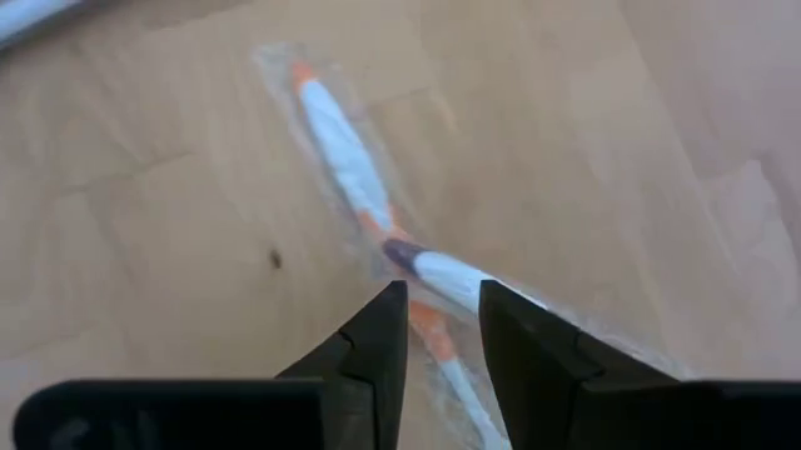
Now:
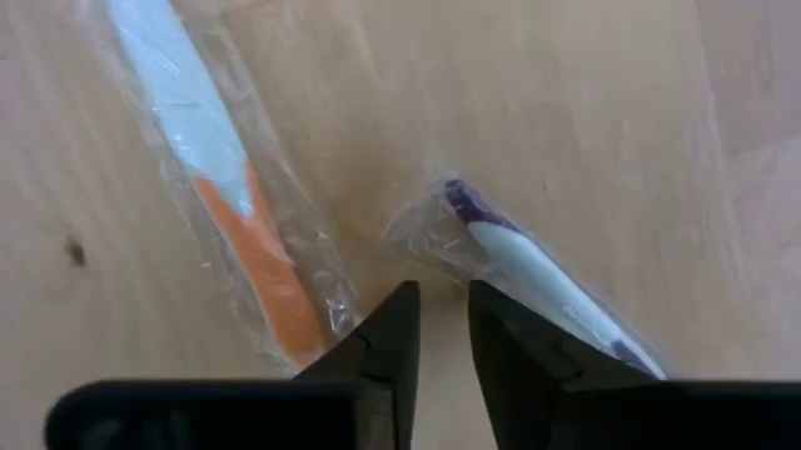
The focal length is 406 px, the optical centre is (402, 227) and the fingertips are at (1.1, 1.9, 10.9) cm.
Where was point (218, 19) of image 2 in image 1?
[365, 112]
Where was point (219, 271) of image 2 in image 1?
[370, 279]
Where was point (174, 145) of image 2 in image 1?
[344, 188]
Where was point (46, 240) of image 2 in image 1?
[256, 249]
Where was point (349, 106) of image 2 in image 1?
[445, 157]
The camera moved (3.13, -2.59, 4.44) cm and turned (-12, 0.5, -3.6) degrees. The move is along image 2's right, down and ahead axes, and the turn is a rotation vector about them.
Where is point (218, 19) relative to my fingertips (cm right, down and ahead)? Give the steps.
Same point in image 1: (365, 112)
Lens distortion: small
With the camera's turn undone = (365, 112) rotated by (12, -0.5, 3.6) degrees = (369, 10)
Disparity in x = 369 - 218 = 151 px
Pixels from centre = 369 - 402 = -33 px
Depth = (focal length * move right - pixels from centre * move ahead) / disparity = (406 * 3.13 - (-33) * 4.44) / 151 = (1270.78 - (-146.52)) / 151 = 1417.3 / 151 = 9.4 cm
Right of the camera = (x - centre x) * depth / focal length = (218 - 402) * 9.4 / 406 = -4.3 cm
Down from the camera = (y - centre y) * depth / focal length = (19 - 227) * 9.4 / 406 = -4.8 cm
Offset = (right, down, depth) - fingertips = (-4.3, -4.8, 9.4) - (1.1, 1.9, 10.9) = (-5.4, -6.7, -1.5) cm
Is that point where the fingertips would close? no
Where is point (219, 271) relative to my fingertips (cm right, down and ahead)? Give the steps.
Same point in image 1: (370, 279)
Lens distortion: small
With the camera's turn undone = (370, 279) rotated by (12, -0.5, 3.6) degrees = (366, 191)
Disparity in x = 366 - 219 = 147 px
Pixels from centre = 366 - 402 = -36 px
Depth = (focal length * move right - pixels from centre * move ahead) / disparity = (406 * 3.13 - (-36) * 4.44) / 147 = (1270.78 - (-159.84)) / 147 = 1430.62 / 147 = 9.7 cm
Right of the camera = (x - centre x) * depth / focal length = (219 - 402) * 9.7 / 406 = -4.4 cm
Down from the camera = (y - centre y) * depth / focal length = (271 - 227) * 9.7 / 406 = 1.1 cm
Offset = (right, down, depth) - fingertips = (-4.4, 1.1, 9.7) - (1.1, 1.9, 10.9) = (-5.5, -0.8, -1.2) cm
Is that point where the fingertips would close? no
